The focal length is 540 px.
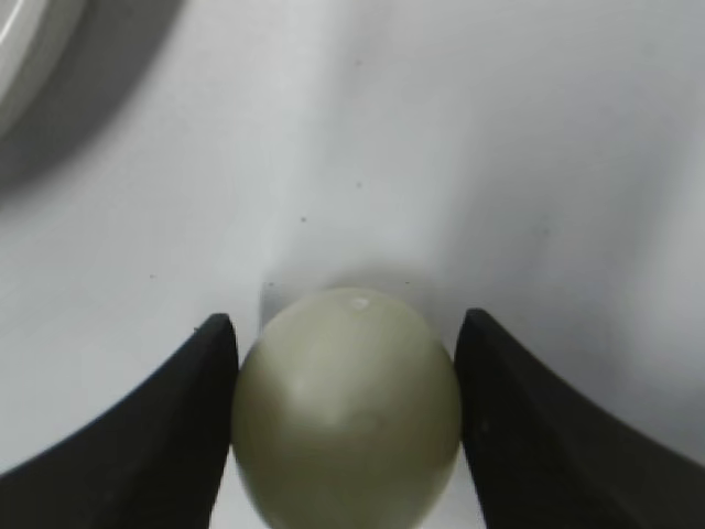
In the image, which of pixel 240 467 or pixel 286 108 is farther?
pixel 286 108

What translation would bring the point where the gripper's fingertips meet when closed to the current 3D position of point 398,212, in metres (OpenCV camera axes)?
(0.012, -0.033, 0.013)

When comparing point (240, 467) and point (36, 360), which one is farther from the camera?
point (36, 360)

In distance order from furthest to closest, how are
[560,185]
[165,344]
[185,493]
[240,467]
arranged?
[165,344] → [560,185] → [240,467] → [185,493]

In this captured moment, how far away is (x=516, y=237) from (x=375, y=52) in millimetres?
55

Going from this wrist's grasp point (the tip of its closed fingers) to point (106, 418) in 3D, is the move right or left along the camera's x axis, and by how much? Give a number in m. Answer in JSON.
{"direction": "left", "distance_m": 0.035}

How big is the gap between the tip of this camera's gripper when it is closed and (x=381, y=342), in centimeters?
2.1

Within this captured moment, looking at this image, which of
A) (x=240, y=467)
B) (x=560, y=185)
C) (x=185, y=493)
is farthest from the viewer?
(x=560, y=185)

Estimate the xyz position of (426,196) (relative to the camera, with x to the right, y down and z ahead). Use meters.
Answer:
(0.018, -0.012, 0.132)

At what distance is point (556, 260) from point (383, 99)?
0.06 metres

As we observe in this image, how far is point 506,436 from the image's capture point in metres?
0.09

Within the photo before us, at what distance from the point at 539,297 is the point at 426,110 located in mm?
55

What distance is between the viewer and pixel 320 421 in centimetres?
9.6

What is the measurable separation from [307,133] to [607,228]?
0.246ft

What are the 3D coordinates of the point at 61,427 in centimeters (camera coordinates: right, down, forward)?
(-9.0, 5.6, 16.7)

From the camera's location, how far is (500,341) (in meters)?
0.10

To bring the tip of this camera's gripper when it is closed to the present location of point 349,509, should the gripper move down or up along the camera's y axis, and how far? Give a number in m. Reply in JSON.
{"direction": "down", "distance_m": 0.021}

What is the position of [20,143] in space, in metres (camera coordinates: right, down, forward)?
(-0.087, -0.026, 0.141)

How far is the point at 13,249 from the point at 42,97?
4.3 cm

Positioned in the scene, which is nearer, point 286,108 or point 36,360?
point 286,108

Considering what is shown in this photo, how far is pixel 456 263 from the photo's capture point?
13.7 centimetres

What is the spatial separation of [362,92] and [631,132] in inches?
2.39

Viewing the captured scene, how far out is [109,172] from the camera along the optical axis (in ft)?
0.47

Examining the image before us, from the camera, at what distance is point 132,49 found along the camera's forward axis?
13.1 centimetres

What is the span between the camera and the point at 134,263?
149mm

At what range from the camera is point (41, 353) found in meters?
0.16

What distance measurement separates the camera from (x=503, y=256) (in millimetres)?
135
